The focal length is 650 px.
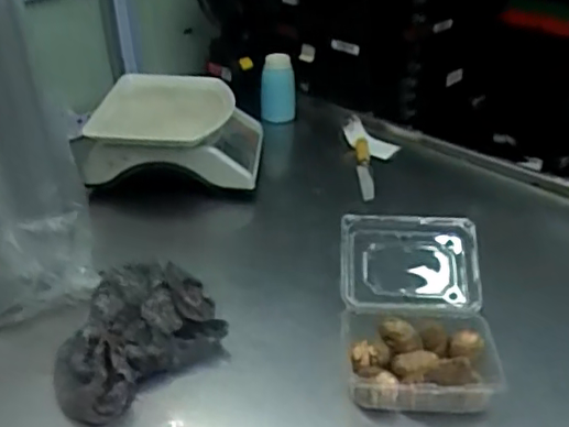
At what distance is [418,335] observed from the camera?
0.765 metres

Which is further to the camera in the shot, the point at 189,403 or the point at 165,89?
the point at 165,89

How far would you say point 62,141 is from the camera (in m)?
0.821

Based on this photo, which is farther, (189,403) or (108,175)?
(108,175)

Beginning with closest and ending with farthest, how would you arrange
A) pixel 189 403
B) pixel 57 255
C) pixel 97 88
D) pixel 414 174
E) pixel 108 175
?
pixel 189 403, pixel 57 255, pixel 108 175, pixel 414 174, pixel 97 88

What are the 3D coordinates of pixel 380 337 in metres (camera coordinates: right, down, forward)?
(0.112, 0.144, 0.759)

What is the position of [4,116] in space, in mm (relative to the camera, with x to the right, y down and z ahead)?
(-323, -113, 755)

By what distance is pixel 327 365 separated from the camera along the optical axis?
0.755 metres

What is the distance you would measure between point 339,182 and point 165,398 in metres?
0.497

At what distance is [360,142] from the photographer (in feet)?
4.019

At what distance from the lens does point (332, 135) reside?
4.266 feet

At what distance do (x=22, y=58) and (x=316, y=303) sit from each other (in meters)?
0.458

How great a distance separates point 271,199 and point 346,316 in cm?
35.5

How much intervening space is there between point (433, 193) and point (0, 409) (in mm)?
770

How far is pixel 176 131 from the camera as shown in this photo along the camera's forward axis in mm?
1130

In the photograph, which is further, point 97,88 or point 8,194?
point 97,88

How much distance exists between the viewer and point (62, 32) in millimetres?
1406

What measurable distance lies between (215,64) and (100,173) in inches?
15.70

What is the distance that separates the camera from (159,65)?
4.472 ft

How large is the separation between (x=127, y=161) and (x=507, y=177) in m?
0.642

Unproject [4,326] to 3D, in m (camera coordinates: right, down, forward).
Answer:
(-0.346, 0.140, 0.809)

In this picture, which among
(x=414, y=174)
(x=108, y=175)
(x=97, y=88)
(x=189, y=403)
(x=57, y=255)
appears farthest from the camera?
(x=97, y=88)

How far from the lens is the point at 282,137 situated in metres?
1.368
